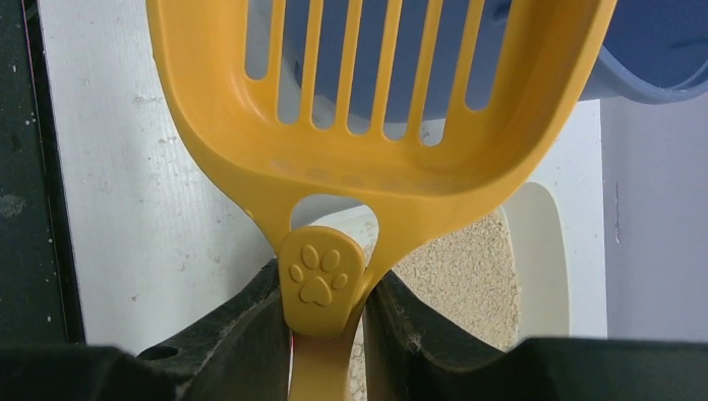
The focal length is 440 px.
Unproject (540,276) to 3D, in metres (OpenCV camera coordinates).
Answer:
(0.224, 0.091, 0.534)

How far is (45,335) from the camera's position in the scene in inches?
12.12

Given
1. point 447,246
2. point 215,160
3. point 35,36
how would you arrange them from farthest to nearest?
point 447,246, point 35,36, point 215,160

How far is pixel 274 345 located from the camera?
0.328 feet

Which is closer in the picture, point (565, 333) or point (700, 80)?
point (700, 80)

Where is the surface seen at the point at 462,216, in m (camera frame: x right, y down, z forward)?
(0.026, 0.004, 0.108)

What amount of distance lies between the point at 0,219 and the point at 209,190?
0.481 ft

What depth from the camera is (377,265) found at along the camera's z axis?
11.4 cm

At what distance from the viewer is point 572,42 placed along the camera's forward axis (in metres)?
0.10

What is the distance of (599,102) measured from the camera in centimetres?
68.3

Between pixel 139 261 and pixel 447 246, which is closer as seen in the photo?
pixel 139 261

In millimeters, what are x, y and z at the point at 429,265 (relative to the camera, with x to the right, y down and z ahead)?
(83, 72, 490)

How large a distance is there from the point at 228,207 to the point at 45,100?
0.15 metres

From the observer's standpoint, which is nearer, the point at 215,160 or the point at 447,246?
the point at 215,160

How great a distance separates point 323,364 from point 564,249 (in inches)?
18.26

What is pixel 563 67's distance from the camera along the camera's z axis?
101mm

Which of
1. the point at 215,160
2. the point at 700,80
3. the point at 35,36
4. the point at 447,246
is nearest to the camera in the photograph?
the point at 215,160

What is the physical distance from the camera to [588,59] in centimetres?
9.7

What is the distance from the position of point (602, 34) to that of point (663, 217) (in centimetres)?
68.3

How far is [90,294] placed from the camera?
0.32 m

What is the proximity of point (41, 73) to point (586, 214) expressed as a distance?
683 millimetres

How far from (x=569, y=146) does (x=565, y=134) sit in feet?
0.06

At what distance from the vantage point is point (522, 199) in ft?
1.70
